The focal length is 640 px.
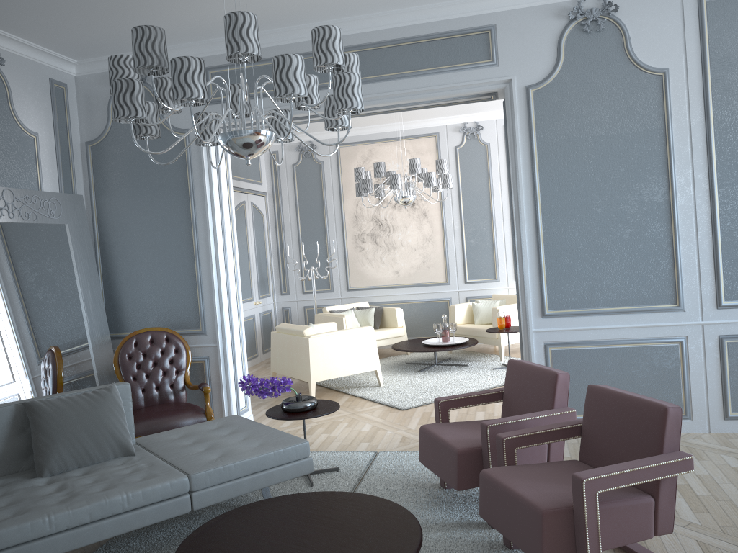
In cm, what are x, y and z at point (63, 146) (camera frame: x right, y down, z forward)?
(-213, -83, 446)

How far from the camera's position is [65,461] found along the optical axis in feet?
9.26

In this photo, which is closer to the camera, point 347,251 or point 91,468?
point 91,468

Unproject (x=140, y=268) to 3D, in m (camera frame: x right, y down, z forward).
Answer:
(-1.64, 0.02, 4.58)

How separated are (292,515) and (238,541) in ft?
0.86

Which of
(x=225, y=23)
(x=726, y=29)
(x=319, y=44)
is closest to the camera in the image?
(x=225, y=23)

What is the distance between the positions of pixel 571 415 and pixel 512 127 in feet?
6.27

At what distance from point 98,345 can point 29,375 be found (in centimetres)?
66

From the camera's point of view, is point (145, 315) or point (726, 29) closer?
point (726, 29)

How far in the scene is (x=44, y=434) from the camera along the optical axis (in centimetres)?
283

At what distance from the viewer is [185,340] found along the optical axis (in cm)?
453

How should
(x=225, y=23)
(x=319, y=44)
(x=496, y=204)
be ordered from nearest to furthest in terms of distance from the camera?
(x=225, y=23), (x=319, y=44), (x=496, y=204)

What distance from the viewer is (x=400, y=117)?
24.3 ft

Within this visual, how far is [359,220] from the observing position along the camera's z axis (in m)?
7.95

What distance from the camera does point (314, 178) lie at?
805 centimetres

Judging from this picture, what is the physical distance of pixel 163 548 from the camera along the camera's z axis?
2803 millimetres

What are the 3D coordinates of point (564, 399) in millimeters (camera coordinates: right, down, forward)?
(891, 610, 2910)

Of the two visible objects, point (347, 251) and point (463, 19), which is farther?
point (347, 251)

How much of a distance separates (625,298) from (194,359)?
2.89 metres

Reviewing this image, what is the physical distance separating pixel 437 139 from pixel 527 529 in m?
6.05

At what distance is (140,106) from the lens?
2.31 m

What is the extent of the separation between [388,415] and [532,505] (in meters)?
2.69

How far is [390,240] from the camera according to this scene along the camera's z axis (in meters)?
7.88
